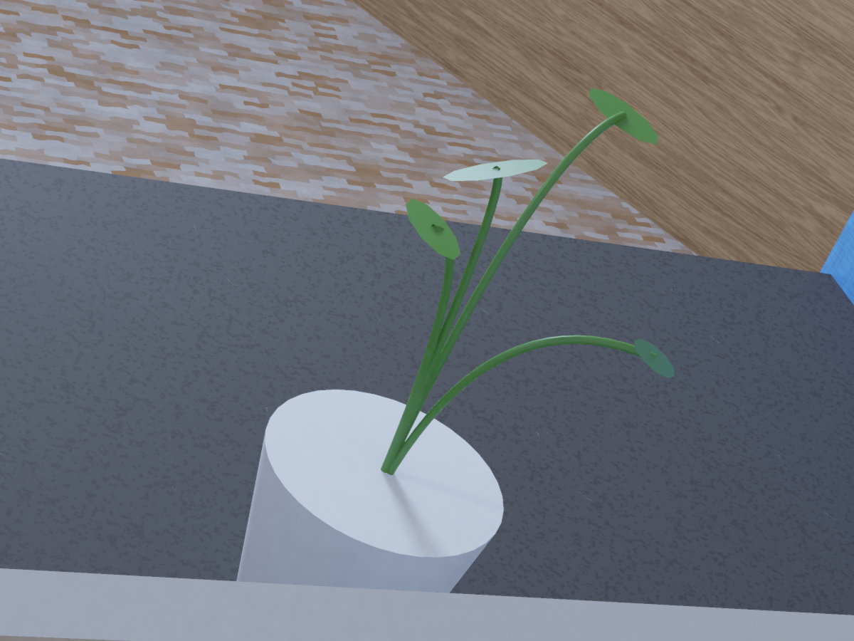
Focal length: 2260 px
the spot at x=270, y=95 further from lens than the spot at x=853, y=412 yes
Depth reading at the spot at x=248, y=524? I need it in inches. Digits only. 42.5
Identify whichever of the spot at x=712, y=578 and the spot at x=286, y=575 lies farther from the camera. spot at x=712, y=578
Could you work out the distance between the spot at x=381, y=514 and the spot at x=270, y=95? I need it in inches. Digits only. 96.4
Tell me the distance from the viewpoint to the spot at x=276, y=421. I need it in inches. Digits only. 42.0
Work out how far the spot at x=381, y=514 is from the camera's viewpoint. I need it in inches. Digits only. 40.9
How distant is the spot at x=276, y=421 from the spot at x=286, y=575? I need it in inches. Digits only. 2.9
Measure how far the spot at x=248, y=524 and the spot at x=712, y=578 are from each other. I need it in inches. Digits only. 12.9
